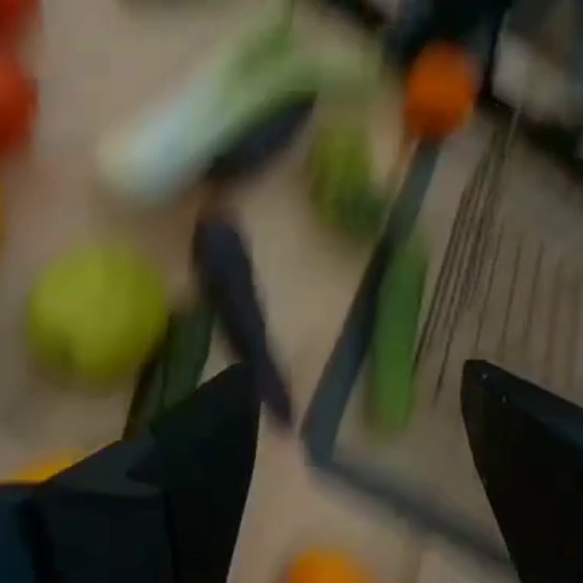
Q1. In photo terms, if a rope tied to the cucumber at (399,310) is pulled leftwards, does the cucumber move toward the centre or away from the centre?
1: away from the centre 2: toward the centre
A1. 2

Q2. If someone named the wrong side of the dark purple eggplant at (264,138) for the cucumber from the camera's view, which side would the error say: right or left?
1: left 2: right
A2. 1

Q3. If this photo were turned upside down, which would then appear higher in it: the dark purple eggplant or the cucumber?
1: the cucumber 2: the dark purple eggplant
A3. 1

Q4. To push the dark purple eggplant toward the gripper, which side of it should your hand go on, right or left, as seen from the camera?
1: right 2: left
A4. 2

